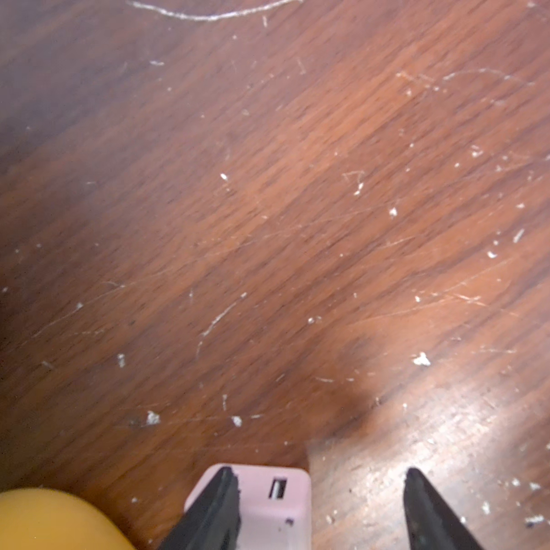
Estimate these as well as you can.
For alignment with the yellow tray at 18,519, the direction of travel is left.
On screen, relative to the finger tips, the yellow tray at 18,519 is lower.
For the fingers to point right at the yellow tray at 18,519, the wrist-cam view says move down.
